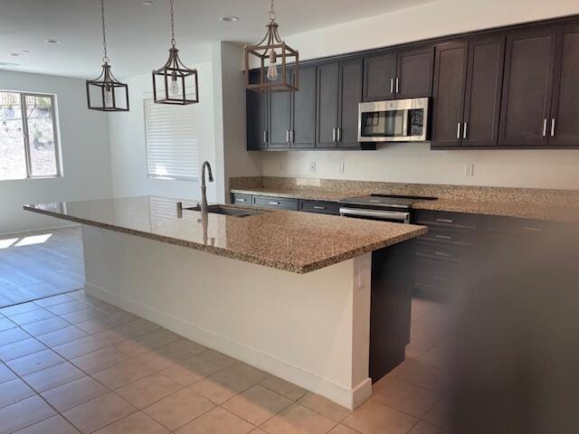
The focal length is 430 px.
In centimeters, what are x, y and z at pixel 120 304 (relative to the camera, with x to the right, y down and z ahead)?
(-147, 76, 372)

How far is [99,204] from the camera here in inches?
145

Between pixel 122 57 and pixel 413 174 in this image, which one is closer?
pixel 413 174

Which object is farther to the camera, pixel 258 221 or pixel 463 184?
pixel 463 184

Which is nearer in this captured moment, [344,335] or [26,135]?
[344,335]

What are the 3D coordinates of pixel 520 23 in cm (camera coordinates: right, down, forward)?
(181, -151, 335)

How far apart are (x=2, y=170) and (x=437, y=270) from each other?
6.89 metres

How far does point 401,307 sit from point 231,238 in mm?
1157

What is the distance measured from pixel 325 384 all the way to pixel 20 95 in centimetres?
723

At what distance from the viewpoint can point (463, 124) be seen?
3697mm

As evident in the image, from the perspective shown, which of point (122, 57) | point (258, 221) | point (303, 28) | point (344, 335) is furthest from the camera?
point (122, 57)

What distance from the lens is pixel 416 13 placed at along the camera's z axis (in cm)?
389

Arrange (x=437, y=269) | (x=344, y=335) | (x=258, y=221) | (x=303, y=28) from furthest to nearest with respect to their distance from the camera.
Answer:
(x=303, y=28) → (x=437, y=269) → (x=258, y=221) → (x=344, y=335)

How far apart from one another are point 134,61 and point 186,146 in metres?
1.41

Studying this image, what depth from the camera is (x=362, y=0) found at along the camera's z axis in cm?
373

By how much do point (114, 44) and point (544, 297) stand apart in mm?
5760

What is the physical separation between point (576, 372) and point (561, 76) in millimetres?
3537

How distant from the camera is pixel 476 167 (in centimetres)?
396

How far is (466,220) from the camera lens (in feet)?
11.4

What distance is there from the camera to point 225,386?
8.13 ft

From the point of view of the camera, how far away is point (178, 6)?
384cm

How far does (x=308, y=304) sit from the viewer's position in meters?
2.37

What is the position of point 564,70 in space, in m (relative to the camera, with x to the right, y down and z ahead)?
(2.06, -1.10, 3.20)
